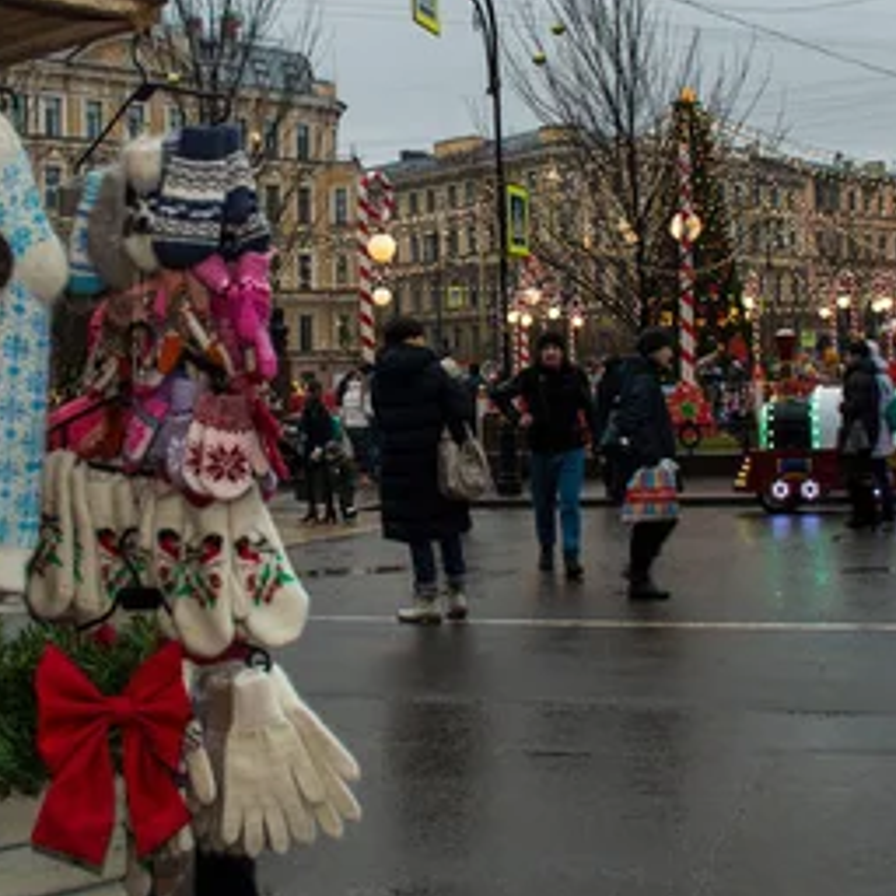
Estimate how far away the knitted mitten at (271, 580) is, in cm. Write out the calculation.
Edges: (260, 496), (271, 649)
Actual span ≈ 37.6 cm
Span in the image = √((271 − 260)² + (649 − 496)²) = 153 px
Focal length ≈ 1630 px
Depth = focal length × actual span ÷ span in the image = 1630 × 37.6 ÷ 153 = 400.6 cm
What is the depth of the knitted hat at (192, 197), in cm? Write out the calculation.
Edges: (212, 124), (177, 269)
Actual span ≈ 38.1 cm
Span in the image = √((212 − 177)² + (269 − 124)²) = 149 px
Depth = focal length × actual span ÷ span in the image = 1630 × 38.1 ÷ 149 = 416.8 cm
